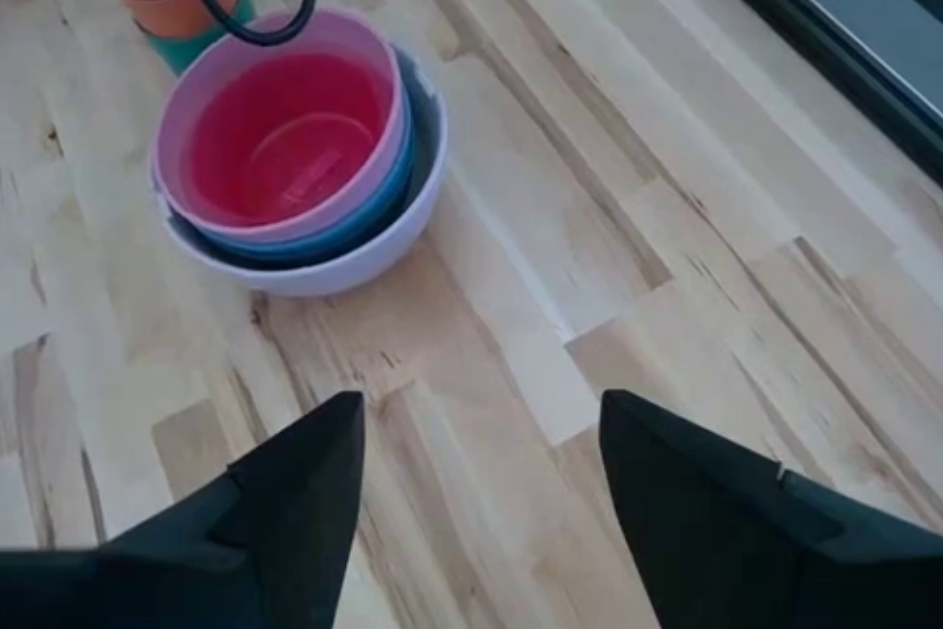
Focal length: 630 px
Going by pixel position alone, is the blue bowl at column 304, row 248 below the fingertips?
no
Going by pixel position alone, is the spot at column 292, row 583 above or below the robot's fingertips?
below
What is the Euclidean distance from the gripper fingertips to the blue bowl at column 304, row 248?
about 9.9 in
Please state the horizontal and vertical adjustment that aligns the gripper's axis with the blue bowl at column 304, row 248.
left: 3.1 in, down: 1.3 in
